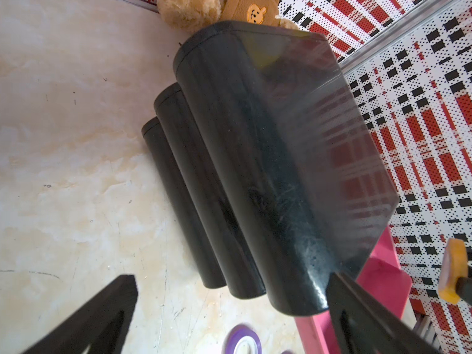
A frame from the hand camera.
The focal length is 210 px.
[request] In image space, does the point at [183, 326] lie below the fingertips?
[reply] Yes.
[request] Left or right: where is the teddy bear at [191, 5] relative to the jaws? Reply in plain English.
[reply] I'm going with left.
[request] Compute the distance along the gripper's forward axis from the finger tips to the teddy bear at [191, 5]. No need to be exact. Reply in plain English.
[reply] 280mm from the fingertips.
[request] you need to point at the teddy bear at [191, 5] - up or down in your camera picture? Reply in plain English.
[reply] Go up.
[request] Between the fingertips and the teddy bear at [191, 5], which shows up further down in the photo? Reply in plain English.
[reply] In the photo, the fingertips appear further down.
